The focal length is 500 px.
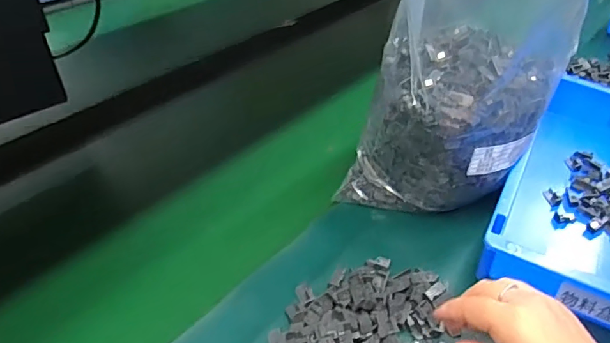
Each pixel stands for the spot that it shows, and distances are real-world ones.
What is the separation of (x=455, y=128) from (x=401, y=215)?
0.140 meters

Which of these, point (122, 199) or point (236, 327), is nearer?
point (236, 327)

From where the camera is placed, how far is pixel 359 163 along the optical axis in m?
0.516

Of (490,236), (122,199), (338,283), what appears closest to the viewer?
(490,236)

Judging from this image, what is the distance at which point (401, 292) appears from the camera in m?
0.424

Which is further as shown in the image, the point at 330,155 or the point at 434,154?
the point at 330,155

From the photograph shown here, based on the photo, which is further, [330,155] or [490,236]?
[330,155]

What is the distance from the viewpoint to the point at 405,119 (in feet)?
1.361

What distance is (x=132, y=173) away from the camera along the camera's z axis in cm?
68.3

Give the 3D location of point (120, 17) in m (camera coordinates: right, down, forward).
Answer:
(-0.310, -0.272, 0.923)

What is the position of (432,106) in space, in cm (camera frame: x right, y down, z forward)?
(10.5, -5.3, 39.1)

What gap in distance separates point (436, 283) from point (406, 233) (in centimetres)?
7.2

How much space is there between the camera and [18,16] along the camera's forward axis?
1.788 ft

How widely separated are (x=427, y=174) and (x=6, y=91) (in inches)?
19.04

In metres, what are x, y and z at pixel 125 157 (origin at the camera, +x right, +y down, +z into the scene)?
(-0.213, -0.021, 0.676)

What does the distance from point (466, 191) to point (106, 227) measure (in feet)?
1.430

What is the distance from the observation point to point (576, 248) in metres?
0.450

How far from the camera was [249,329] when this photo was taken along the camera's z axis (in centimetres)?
42.6

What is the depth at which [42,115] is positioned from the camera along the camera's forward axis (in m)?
0.906

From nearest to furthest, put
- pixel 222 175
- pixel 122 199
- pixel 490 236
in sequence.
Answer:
pixel 490 236
pixel 222 175
pixel 122 199

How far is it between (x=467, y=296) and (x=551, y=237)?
0.170 metres

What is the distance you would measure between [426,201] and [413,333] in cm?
12.5

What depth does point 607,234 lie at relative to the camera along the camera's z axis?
1.501ft
